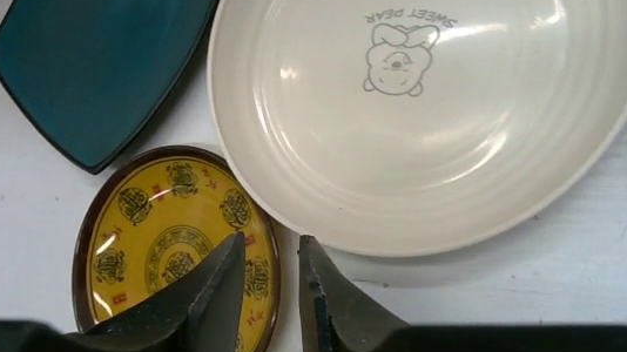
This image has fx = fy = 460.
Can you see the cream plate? Yes
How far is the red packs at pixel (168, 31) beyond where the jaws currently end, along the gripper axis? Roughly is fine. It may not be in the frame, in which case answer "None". None
